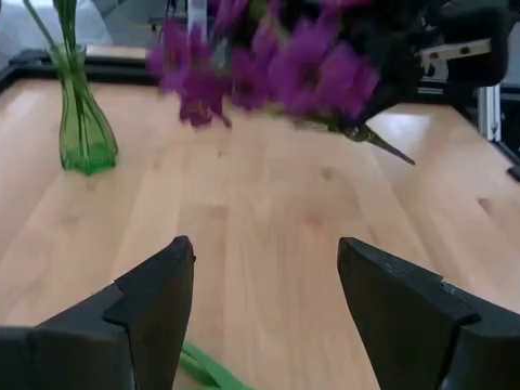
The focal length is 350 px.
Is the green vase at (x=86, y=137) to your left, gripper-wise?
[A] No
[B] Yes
[B]

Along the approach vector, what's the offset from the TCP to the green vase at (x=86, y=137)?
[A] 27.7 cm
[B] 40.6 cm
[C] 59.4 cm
[A]

